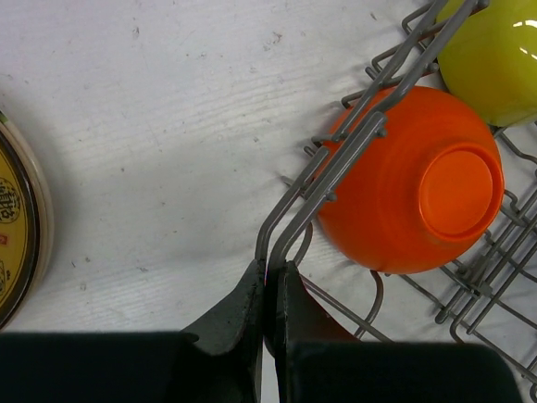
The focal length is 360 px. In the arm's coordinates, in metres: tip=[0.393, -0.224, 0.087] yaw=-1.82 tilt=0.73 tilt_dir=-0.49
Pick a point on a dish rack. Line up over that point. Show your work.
Dish rack: at (480, 278)
Going straight down, the gripper lands at: (250, 248)
Offset right in the image ≈ 0.165 m
Offset up in the image ≈ -0.026 m
Image right, in the arm's axes = (cos(yaw), sin(yaw)) = (cos(-1.82), sin(-1.82)) = (-0.247, -0.969)
Image up, in the arm's axes = (-sin(yaw), cos(yaw)) = (0.969, -0.247)
Move = offset right * image right + offset up * image up = 0.165 * (-0.247, -0.969) + (-0.026) * (0.969, -0.247) = (-0.066, -0.153) m
Goal = tip + move = (0.393, -0.224) + (-0.066, -0.153) = (0.327, -0.377) m
Length of the move = sqrt((-0.066)^2 + (-0.153)^2) = 0.167 m
Lined up to begin with (within 0.02 m)? 0.167 >= 0.02, so no
